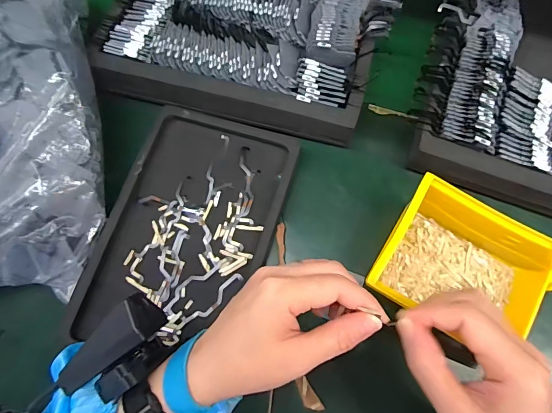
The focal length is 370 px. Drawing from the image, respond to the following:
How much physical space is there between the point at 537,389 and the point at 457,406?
40 mm

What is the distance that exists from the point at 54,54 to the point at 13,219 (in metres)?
0.15

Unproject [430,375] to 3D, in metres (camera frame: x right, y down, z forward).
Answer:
(0.087, 0.095, 0.212)

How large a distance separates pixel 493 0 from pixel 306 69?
0.22 meters

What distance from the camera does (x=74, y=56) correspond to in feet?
1.19

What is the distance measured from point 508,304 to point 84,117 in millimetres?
430

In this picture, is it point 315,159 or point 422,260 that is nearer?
point 422,260

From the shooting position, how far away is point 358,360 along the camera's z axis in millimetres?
347

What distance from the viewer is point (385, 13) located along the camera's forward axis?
37.3cm

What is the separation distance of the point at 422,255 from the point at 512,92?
0.18m

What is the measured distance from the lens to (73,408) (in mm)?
268

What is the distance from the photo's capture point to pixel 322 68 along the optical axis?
36.4 cm

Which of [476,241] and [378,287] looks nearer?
[378,287]

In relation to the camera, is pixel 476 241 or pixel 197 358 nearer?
pixel 197 358

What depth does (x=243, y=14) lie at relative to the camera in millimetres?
399

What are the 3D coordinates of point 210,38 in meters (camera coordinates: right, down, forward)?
(-0.070, -0.181, 0.391)

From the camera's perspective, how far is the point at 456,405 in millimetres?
203

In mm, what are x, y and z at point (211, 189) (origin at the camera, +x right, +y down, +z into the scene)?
(-65, -18, 379)

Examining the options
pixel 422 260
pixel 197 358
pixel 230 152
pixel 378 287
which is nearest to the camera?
pixel 197 358

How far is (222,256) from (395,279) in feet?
0.54

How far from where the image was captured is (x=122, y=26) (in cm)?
40.2

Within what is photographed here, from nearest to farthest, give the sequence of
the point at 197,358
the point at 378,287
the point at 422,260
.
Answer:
the point at 197,358 < the point at 378,287 < the point at 422,260

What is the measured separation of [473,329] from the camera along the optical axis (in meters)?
0.20
